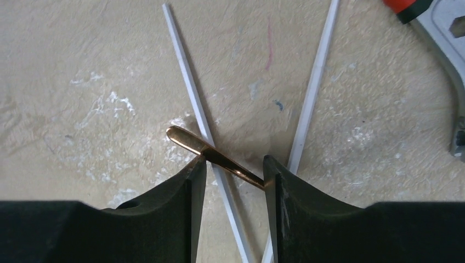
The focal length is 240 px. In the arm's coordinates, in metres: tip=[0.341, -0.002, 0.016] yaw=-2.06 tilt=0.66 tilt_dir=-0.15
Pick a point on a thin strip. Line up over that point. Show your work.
Thin strip: pixel (225, 192)
Spot straight below the gripper: (237, 155)
Gap right in the picture ≈ -0.009 m
Gap up in the picture ≈ -0.028 m
Picture right, in the arm's axes = (cos(yaw), sin(yaw)) = (cos(-2.06), sin(-2.06)) = (-0.470, -0.883)
Picture up, in the arm's axes = (-sin(yaw), cos(yaw)) = (0.883, -0.470)
Move = gap right · picture right + gap up · picture up = -0.009 · (-0.470, -0.883) + (-0.028) · (0.883, -0.470) = (-0.020, 0.021) m
New position = tip + move = (0.341, -0.002) + (-0.020, 0.021) = (0.321, 0.019) m
Distance to move = √((-0.020)² + 0.021²) = 0.029 m
Lined up to begin with (within 0.02 m)? 0.029 ≥ 0.02, so no
